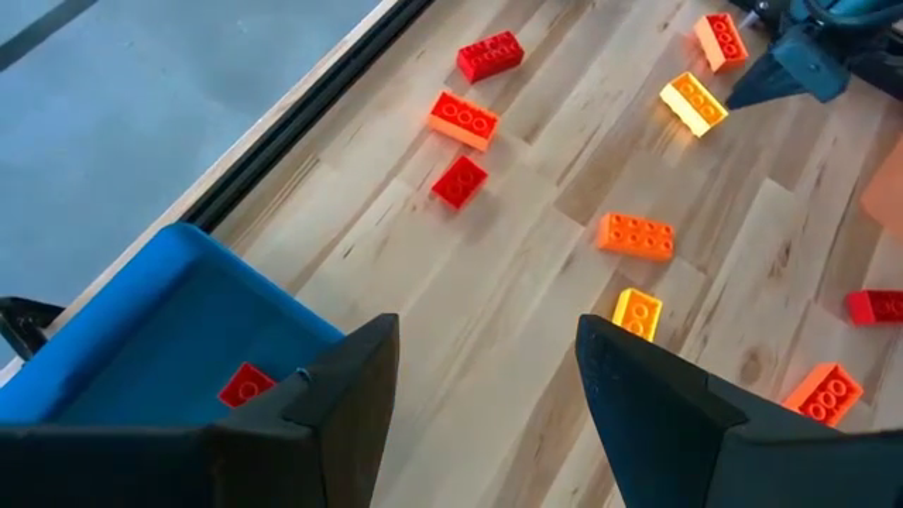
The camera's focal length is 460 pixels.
Which side of the long orange block at x=459, y=119 would I tap, left or right as seen in the image, to move it closer to the small red block at x=249, y=383? -> right
Is it untrue that the long orange block at x=459, y=119 is not right of the small red block at x=249, y=383? -> yes
